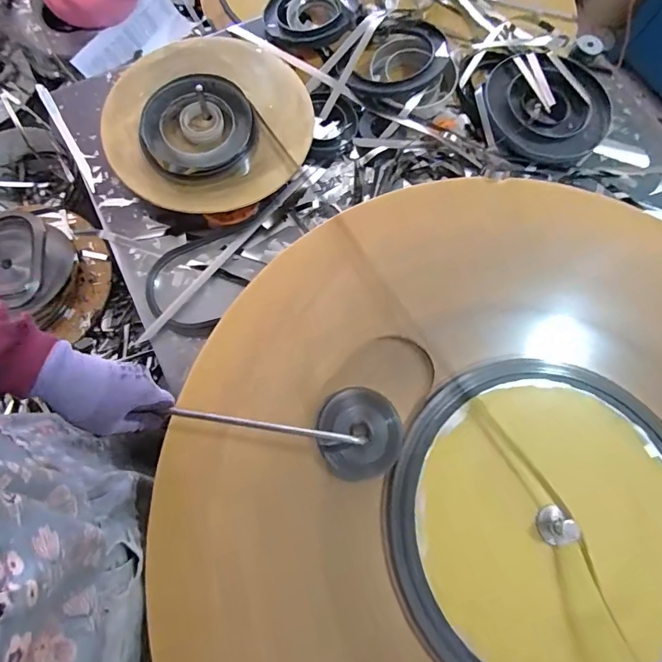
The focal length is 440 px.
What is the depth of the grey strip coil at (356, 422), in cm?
48.0
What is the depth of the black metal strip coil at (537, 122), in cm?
66.7
